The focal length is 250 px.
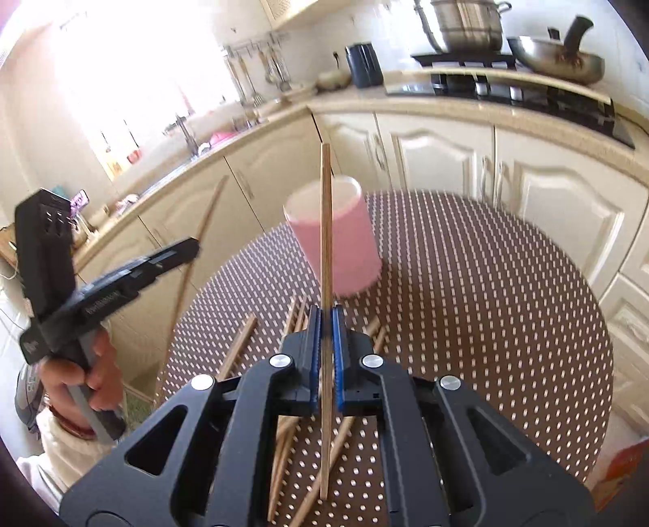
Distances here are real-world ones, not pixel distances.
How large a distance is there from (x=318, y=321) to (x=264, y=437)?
0.065 metres

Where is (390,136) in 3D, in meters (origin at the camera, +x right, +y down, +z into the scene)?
(0.209, -0.370, 0.740)

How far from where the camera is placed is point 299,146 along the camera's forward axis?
41.69 inches

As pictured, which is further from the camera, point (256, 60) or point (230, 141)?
point (256, 60)

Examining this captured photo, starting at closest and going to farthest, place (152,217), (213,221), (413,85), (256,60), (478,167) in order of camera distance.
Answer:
(478,167), (413,85), (152,217), (213,221), (256,60)

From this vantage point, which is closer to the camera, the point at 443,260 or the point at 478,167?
the point at 443,260

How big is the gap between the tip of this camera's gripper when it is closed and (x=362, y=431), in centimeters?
13.1

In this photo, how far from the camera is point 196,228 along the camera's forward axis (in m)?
0.958

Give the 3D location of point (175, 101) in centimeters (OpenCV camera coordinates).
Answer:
(-93.6, -92.5, 114.6)

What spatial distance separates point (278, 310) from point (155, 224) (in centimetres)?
85.2

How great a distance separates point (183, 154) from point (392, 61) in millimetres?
1327

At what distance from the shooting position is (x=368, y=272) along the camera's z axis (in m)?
0.277

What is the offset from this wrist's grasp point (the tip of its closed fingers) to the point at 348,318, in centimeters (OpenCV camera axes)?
(2.3, 3.8, 13.8)

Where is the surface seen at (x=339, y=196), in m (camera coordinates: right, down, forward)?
(0.015, -0.058, 0.267)

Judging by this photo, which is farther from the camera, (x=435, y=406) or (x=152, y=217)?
(x=152, y=217)

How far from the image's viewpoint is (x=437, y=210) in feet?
1.150

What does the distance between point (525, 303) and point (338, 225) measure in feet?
0.711

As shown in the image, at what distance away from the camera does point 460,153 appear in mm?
553

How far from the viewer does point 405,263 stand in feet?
0.977

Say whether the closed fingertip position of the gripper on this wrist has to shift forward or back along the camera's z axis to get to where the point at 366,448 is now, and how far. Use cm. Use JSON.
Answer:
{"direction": "forward", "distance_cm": 2.9}

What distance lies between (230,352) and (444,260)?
28.5cm

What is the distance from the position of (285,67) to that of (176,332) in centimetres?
165.6

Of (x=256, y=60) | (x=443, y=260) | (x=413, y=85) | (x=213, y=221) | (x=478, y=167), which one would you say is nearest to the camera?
(x=443, y=260)

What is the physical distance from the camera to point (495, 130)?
418mm

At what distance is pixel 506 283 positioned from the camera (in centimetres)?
22.5

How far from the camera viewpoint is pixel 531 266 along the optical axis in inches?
8.80

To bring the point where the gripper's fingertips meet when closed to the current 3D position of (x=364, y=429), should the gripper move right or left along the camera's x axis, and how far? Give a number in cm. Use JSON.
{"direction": "right", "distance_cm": 3.2}
